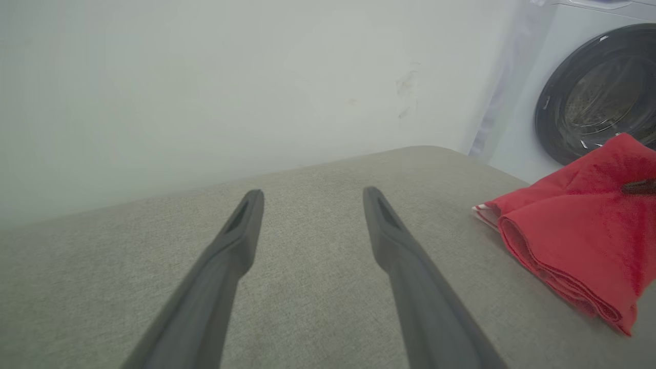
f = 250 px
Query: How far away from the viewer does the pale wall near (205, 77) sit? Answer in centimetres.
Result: 46.0 cm
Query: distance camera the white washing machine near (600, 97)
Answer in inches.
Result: 33.7 in
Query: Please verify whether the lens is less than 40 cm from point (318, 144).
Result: Nope
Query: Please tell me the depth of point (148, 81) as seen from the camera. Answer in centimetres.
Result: 41.7 cm
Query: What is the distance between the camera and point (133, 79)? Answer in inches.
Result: 16.0 in
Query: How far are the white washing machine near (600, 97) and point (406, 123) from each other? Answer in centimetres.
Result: 74.2 cm
